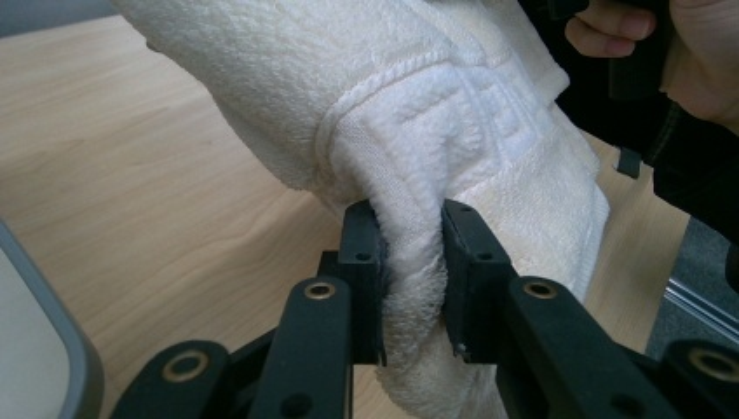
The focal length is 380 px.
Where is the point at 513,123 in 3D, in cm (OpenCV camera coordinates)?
(5.6, -3.4, 14.9)

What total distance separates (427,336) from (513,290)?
32mm

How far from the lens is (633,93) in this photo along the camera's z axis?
21.2cm

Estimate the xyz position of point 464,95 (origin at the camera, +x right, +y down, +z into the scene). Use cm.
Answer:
(3.0, -3.6, 11.9)

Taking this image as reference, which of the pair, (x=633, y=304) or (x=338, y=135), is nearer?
(x=338, y=135)

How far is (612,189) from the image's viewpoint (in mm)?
355

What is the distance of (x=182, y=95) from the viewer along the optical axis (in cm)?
35.3

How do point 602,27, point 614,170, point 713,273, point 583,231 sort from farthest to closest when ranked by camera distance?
point 713,273 → point 614,170 → point 602,27 → point 583,231

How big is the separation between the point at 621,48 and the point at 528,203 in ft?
0.407

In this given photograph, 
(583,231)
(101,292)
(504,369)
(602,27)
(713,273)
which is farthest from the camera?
(713,273)

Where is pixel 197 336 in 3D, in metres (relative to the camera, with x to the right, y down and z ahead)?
(-0.098, 0.072, 0.215)

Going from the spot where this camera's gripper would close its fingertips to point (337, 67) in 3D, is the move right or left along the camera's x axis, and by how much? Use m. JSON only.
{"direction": "left", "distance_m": 0.018}

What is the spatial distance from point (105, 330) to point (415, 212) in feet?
0.685

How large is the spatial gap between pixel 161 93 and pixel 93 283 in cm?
20.0

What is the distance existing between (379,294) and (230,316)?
6.85 inches

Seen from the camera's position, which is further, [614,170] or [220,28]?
[614,170]

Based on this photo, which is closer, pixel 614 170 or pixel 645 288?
pixel 645 288

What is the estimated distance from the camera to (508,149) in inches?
5.46

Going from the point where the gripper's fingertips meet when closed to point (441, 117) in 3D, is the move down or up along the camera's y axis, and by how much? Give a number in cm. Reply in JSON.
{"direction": "up", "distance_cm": 3.3}

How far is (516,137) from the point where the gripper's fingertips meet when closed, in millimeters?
69

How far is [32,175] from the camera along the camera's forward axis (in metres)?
0.271

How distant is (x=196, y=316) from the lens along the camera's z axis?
222mm

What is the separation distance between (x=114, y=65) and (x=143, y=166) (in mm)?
153

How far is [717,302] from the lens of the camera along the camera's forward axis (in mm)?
1116

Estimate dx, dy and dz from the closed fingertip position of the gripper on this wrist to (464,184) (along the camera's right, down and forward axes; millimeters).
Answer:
(20, -15, 4)

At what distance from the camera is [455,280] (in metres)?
0.085

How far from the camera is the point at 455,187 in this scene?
0.374 ft
